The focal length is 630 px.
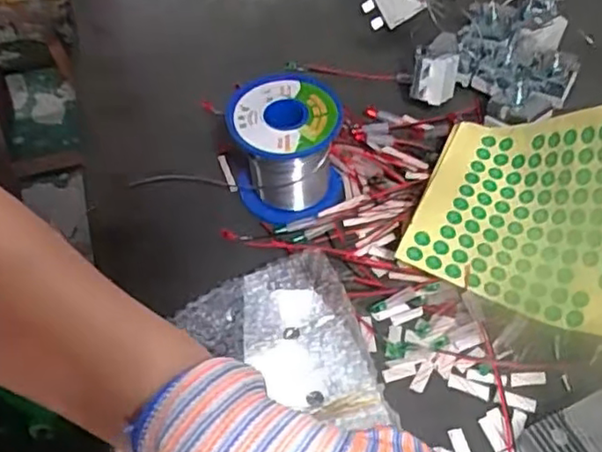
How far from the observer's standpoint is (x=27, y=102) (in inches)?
69.40

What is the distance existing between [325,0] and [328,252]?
27.4cm

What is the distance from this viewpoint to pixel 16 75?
5.741ft

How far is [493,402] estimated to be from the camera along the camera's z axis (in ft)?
1.038

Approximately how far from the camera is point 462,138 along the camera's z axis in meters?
0.413

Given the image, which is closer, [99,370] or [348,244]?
[99,370]

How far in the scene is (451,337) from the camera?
0.335 meters

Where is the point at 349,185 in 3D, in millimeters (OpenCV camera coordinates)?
(33, -26, 413)

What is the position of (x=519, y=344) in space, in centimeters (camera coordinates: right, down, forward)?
(12.0, 6.5, 33.1)

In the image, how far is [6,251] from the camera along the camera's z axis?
0.819ft

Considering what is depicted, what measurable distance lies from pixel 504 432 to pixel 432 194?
148 mm

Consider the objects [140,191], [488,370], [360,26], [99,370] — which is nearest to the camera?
[99,370]

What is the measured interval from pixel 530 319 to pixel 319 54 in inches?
11.03

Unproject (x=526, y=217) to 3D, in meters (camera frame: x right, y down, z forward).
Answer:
(0.139, -0.005, 0.376)

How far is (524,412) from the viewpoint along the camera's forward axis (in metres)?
0.312

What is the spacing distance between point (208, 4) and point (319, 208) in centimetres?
26.6

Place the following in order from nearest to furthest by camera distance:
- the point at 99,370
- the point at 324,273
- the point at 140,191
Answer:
the point at 99,370, the point at 324,273, the point at 140,191

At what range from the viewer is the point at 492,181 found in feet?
1.289

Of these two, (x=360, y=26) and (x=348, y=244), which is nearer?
(x=348, y=244)

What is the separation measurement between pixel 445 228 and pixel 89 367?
8.80 inches

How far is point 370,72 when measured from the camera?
0.487m

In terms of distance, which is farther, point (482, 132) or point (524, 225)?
point (482, 132)

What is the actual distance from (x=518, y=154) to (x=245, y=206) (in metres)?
0.178
